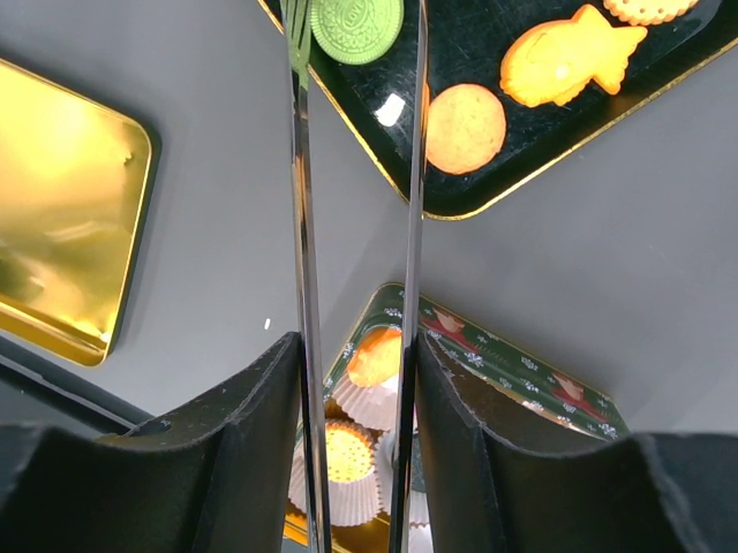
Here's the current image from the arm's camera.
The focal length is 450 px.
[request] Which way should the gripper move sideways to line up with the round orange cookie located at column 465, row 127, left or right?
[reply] right
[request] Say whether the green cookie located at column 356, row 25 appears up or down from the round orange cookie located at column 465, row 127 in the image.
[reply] up
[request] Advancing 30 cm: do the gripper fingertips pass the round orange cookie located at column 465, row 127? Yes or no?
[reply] yes
